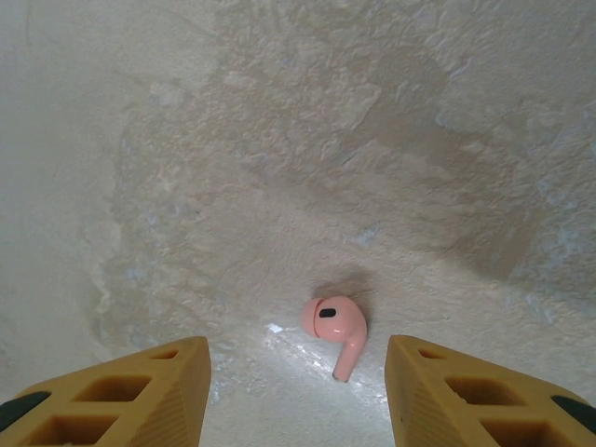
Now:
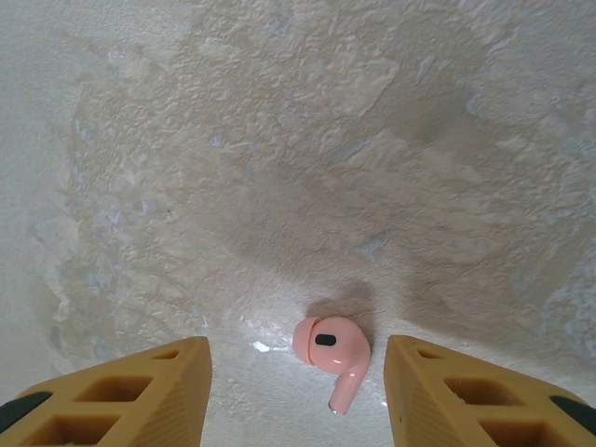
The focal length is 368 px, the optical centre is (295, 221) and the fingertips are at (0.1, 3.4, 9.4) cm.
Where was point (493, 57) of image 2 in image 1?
[453, 81]
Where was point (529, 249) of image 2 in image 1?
[492, 233]
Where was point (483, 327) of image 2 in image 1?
[460, 301]
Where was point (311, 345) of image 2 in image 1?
[316, 320]
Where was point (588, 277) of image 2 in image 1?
[540, 254]
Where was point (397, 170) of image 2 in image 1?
[383, 172]
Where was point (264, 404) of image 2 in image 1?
[277, 380]
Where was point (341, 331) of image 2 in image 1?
[340, 306]
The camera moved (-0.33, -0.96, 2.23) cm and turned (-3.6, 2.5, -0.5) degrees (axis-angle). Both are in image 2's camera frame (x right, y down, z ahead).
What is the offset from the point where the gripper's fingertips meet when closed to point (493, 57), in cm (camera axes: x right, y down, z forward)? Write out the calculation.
Same point in image 1: (453, 81)
Lens distortion: small
Without the rotation = (453, 81) rotated by (3.6, -2.5, 0.5) degrees = (439, 58)
Shift in x = 439 - 493 = -54 px
Pixels from centre = 439 - 295 = 144 px
Depth = (focal length * move right - pixels from centre * move ahead) / shift = (368 * (-0.33) - 144 * 2.23) / (-54) = (-121.44 - 321.12) / (-54) = -442.56 / (-54) = 8.2 cm
Right of the camera = (x - centre x) * depth / focal length = (493 - 295) * 8.2 / 368 = 4.4 cm
Down from the camera = (y - centre y) * depth / focal length = (57 - 221) * 8.2 / 368 = -3.7 cm
From the fingertips = (right, down, depth) - fingertips = (4.4, -3.7, 8.2) - (0.1, 3.4, 9.4) = (4.3, -7.1, -1.2) cm
Is that point where the fingertips would close? no
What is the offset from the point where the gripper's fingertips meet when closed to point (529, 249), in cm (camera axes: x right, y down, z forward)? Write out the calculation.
Same point in image 1: (492, 233)
Lens distortion: small
Without the rotation = (492, 233) rotated by (3.6, -2.5, 0.5) degrees = (472, 211)
Shift in x = 472 - 529 = -57 px
Pixels from centre = 472 - 295 = 177 px
Depth = (focal length * move right - pixels from centre * move ahead) / shift = (368 * (-0.33) - 177 * 2.23) / (-57) = (-121.44 - 394.71) / (-57) = -516.15 / (-57) = 9.1 cm
Right of the camera = (x - centre x) * depth / focal length = (529 - 295) * 9.1 / 368 = 5.8 cm
Down from the camera = (y - centre y) * depth / focal length = (249 - 221) * 9.1 / 368 = 0.7 cm
From the fingertips = (right, down, depth) - fingertips = (5.8, 0.7, 9.1) - (0.1, 3.4, 9.4) = (5.7, -2.7, -0.3) cm
Is that point where the fingertips would close? no
